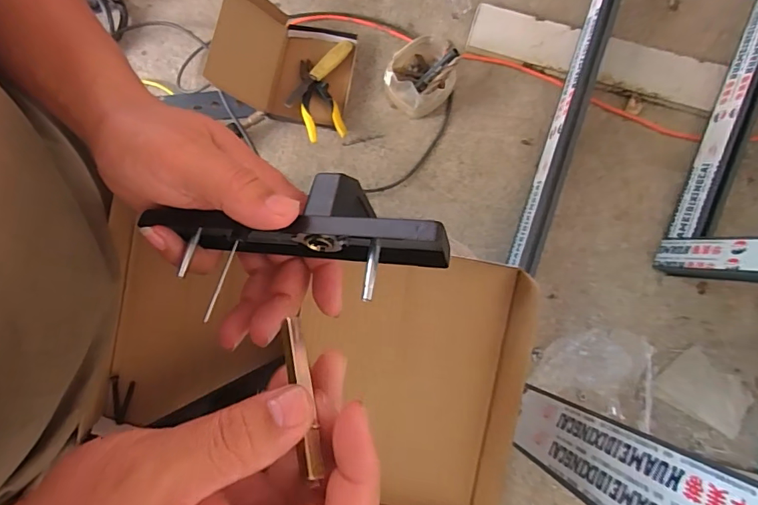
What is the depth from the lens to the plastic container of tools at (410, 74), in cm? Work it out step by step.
Edge pixels: (420, 36), (420, 118)
Physical size across the line of sight ≈ 15.7 cm
Size in pixels = 118 - 36 = 82 px
Focal length ≈ 460 px
Distance = focal length × physical size / size in pixels = 460 × 15.7 / 82 = 88.1 cm
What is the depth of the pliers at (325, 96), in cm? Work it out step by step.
Edge pixels: (301, 61), (345, 138)
Physical size across the line of sight ≈ 17.2 cm
Size in pixels = √((345 - 301)² + (138 - 61)²) = 89 px
Distance = focal length × physical size / size in pixels = 460 × 17.2 / 89 = 88.9 cm
